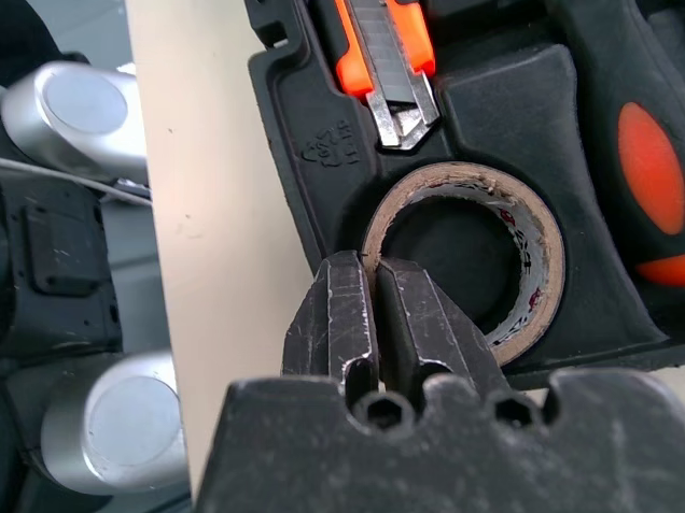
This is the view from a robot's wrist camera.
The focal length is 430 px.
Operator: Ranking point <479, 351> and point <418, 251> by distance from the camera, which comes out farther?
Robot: Point <418, 251>
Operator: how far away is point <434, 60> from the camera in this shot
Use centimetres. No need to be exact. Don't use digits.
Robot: Twelve centimetres
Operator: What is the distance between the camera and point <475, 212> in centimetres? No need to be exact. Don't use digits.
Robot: Twelve centimetres
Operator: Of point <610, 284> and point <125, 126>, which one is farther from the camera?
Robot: Point <125, 126>
